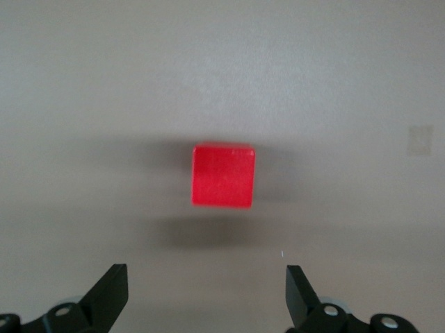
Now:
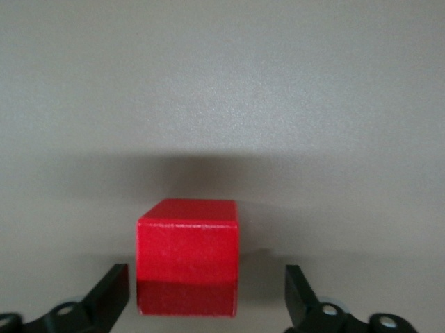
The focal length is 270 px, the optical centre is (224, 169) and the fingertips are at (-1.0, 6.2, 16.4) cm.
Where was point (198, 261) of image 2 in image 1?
[229, 173]
